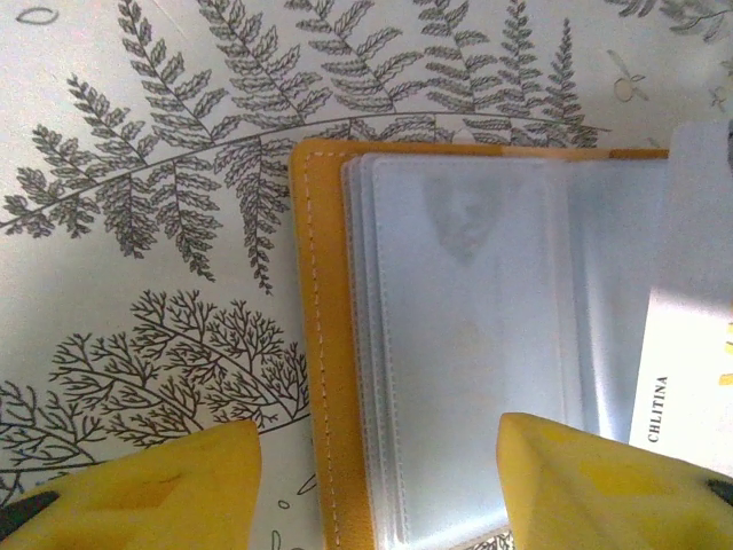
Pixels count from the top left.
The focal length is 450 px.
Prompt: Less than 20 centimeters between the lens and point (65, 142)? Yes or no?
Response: yes

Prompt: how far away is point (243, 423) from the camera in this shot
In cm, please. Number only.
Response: 8.8

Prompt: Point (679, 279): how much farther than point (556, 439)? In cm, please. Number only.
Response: 3.1

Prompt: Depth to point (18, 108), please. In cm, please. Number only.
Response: 8.5

